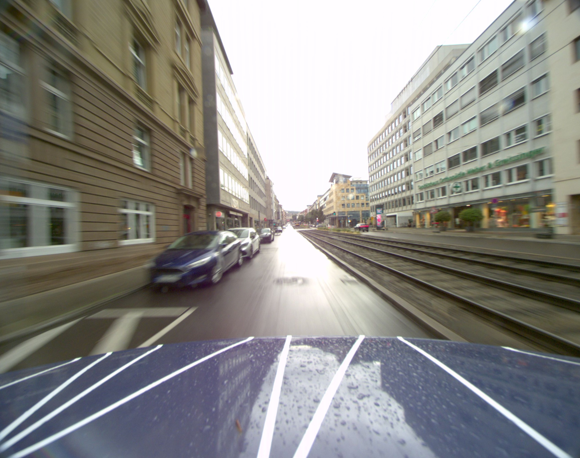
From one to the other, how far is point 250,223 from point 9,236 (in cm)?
2782

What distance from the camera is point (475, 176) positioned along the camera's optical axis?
23.2 meters

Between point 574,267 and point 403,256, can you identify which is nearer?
point 574,267

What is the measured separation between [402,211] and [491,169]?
3196cm

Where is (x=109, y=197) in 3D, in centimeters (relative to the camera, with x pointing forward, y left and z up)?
(732, 614, 107)

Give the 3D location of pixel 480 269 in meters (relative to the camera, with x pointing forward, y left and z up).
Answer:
(6.78, -5.97, -1.26)

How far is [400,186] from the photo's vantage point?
5277 centimetres

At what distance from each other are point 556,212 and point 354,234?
17023 mm

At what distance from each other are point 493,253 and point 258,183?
3878 centimetres

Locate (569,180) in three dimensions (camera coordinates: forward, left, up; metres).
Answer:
(14.19, -18.42, 3.17)

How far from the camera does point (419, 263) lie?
8274 millimetres

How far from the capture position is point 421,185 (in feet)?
107

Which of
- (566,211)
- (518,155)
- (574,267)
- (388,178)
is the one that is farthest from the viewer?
(388,178)

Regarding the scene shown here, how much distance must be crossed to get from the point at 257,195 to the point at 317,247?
1126 inches

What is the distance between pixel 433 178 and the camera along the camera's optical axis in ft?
98.2

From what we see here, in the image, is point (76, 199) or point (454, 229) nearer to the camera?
point (76, 199)

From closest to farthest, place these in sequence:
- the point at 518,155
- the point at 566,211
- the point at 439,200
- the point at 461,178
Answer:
the point at 566,211 < the point at 518,155 < the point at 461,178 < the point at 439,200

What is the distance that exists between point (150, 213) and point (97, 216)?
278cm

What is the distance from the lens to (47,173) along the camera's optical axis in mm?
5478

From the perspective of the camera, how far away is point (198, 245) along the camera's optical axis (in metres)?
7.67

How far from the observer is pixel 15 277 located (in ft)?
15.4

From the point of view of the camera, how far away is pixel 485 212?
73.2 feet

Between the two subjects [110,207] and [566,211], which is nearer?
[110,207]
